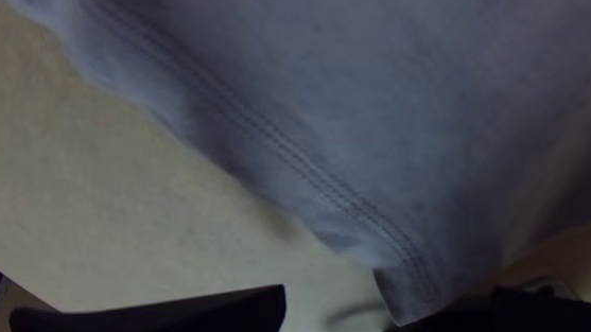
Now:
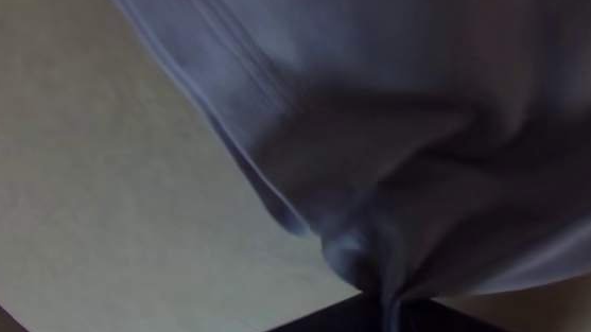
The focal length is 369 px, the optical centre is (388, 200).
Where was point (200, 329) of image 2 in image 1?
[177, 281]
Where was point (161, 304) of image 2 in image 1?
[135, 260]
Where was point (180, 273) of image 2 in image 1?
[134, 223]
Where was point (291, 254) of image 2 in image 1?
[221, 184]
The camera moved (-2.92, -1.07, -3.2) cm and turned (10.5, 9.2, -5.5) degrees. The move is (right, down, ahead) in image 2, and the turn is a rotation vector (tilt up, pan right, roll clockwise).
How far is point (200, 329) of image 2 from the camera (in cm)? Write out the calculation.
Match in image 1: (177, 281)
Lens distortion: too large to triangulate
Depth by eye ≈ 14.6 cm
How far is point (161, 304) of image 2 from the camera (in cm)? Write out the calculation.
Match in image 1: (135, 260)
Lens distortion: too large to triangulate
Depth by eye ≈ 13.5 cm
